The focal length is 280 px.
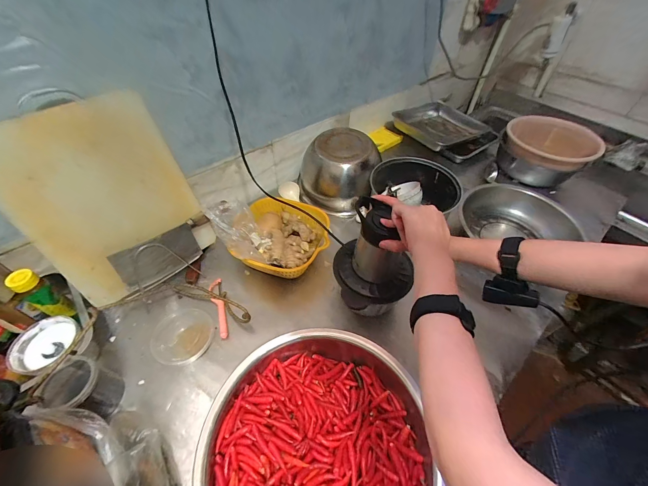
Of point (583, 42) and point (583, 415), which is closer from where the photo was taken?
point (583, 415)

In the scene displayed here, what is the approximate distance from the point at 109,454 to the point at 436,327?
1.509ft

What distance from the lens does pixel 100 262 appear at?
1.688 ft

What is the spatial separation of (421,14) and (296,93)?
0.355 meters

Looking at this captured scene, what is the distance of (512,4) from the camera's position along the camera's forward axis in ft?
2.073

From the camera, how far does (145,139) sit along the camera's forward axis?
0.514m

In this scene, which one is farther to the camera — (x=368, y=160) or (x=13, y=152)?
(x=368, y=160)

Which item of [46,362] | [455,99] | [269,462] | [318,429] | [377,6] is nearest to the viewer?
[269,462]

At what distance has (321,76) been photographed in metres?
0.703

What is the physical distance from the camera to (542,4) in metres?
0.644

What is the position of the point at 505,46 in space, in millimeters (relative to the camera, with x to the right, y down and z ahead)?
(471, -510, 737)

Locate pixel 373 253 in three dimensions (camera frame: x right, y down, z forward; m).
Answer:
(0.096, 0.020, 0.553)

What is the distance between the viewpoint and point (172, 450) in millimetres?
442

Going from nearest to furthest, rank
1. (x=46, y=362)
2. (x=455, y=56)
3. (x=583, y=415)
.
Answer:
1. (x=583, y=415)
2. (x=46, y=362)
3. (x=455, y=56)

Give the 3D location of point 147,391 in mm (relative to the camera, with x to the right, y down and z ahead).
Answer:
(-311, 261, 498)

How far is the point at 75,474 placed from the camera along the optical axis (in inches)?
13.11

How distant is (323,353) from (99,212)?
473 mm

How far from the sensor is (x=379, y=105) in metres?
0.808

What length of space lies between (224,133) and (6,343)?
590mm

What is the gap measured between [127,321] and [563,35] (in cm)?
116.9

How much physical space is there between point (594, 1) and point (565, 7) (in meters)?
0.051

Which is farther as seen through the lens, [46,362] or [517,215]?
[517,215]

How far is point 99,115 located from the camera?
1.513ft
